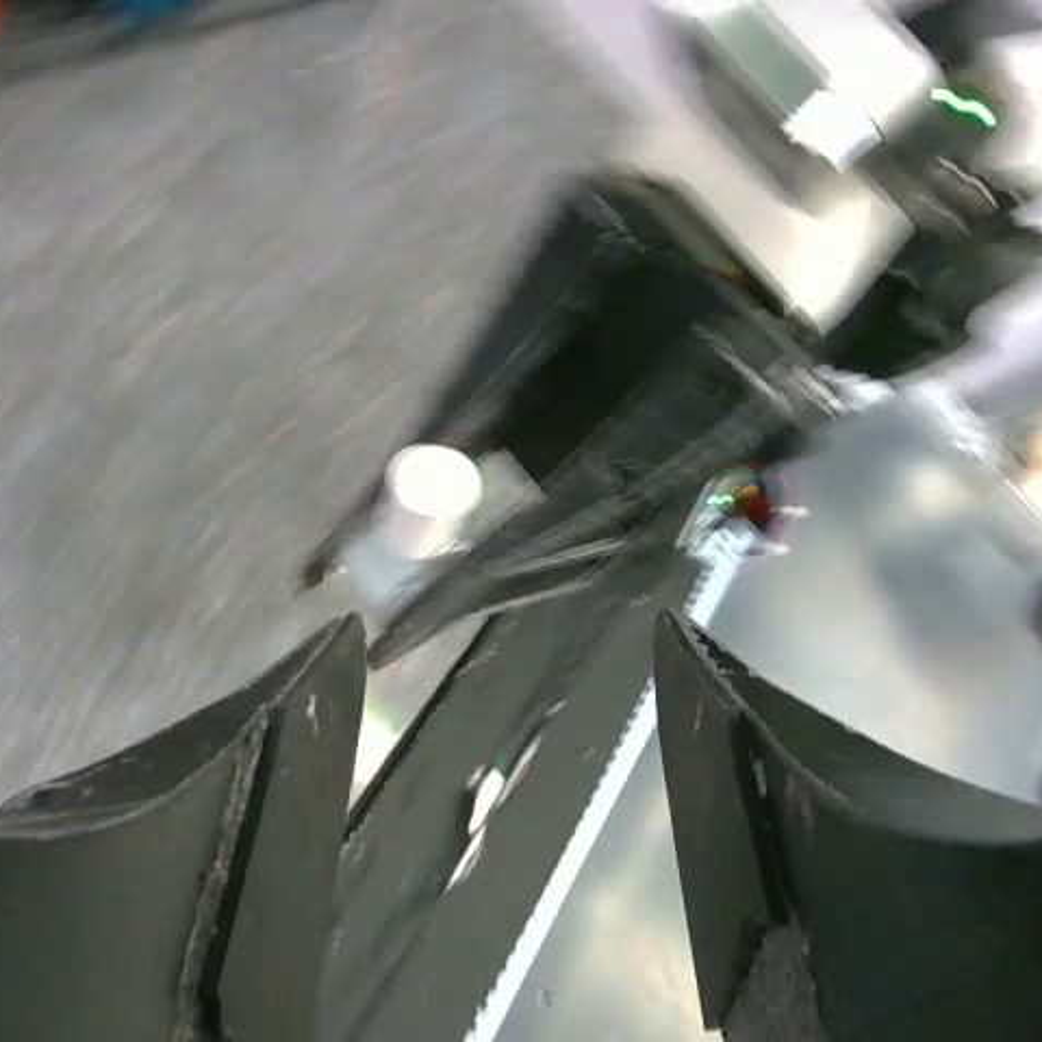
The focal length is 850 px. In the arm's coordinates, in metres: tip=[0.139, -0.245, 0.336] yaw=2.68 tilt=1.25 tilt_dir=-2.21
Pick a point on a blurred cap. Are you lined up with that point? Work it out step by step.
Blurred cap: pixel (433, 483)
Going straight down, the gripper lands at: (217, 752)
Gap right in the picture ~ -0.008 m, after correcting for the viewing angle (in raw pixels, the point is right of the landing spot)
Gap up in the picture ~ 0.032 m
Picture right, in the arm's axes = (cos(yaw), sin(yaw)) = (cos(2.68), sin(2.68)) = (-0.895, 0.445)
Picture up, in the arm's axes = (-sin(yaw), cos(yaw)) = (-0.445, -0.895)
Move = gap right * picture right + gap up * picture up = -0.008 * (-0.895, 0.445) + 0.032 * (-0.445, -0.895) = (-0.007, -0.032) m
Target = tip + move = (0.139, -0.245) + (-0.007, -0.032) = (0.132, -0.277) m
Distance to move = sqrt((-0.007)**2 + (-0.032)**2) = 0.033 m
Lined up (within 0.02 m)? 0.033 >= 0.02, so no
